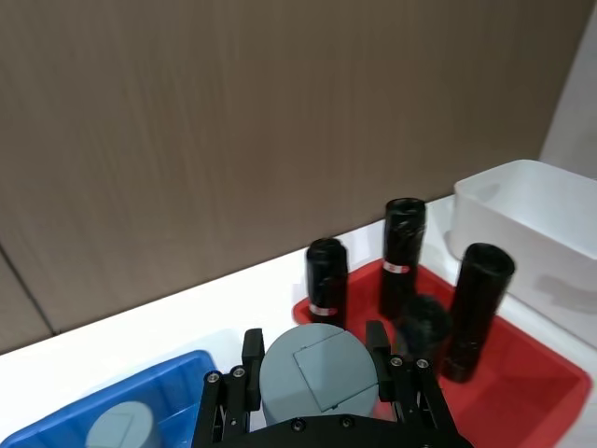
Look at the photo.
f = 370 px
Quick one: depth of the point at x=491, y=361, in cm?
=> Roughly 40.2 cm from the viewpoint.
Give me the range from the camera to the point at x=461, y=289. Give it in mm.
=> Depth: 343 mm.
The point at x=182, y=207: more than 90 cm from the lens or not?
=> no
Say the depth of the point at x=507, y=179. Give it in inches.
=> It's roughly 24.1 in from the lens.
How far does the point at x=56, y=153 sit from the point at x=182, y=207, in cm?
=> About 14.7 cm, straight-line.
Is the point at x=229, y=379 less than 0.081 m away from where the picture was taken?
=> no
